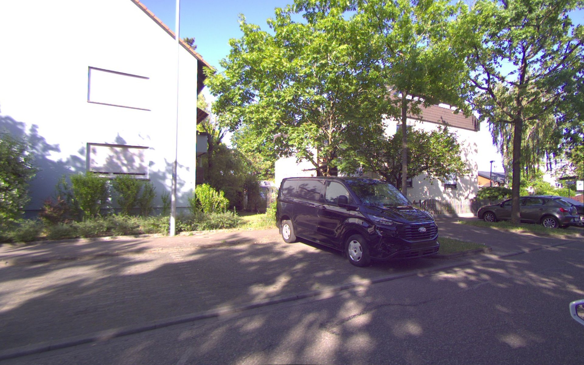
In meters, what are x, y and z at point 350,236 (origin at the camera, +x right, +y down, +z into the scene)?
(1.24, 1.10, 6.64)

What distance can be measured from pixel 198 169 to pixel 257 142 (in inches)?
267

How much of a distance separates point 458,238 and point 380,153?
7614 mm

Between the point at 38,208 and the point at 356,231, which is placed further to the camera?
the point at 38,208

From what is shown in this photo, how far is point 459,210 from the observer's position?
1852cm

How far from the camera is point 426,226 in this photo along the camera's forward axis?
637cm

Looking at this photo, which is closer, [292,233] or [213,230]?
[292,233]

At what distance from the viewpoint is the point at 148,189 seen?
11.8 metres

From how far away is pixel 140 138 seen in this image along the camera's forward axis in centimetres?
1200

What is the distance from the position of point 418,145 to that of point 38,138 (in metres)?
17.0

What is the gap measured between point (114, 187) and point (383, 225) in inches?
386

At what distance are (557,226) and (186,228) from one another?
1449cm

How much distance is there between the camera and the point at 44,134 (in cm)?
1050

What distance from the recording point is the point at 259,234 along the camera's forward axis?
31.8 feet

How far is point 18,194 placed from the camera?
9.04 meters

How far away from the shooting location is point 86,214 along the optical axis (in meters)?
10.3

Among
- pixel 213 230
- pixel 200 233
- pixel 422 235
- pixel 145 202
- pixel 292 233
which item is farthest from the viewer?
pixel 145 202

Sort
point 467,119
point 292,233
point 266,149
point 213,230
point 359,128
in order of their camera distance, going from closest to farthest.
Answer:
point 292,233 → point 213,230 → point 359,128 → point 467,119 → point 266,149

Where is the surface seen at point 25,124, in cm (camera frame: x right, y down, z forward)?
(-917, -198, 1024)

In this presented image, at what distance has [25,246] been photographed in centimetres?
757

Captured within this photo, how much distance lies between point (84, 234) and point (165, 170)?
4.22m

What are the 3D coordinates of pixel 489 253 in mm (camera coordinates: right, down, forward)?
(5015, 1709, 7693)

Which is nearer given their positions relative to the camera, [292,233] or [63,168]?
[292,233]
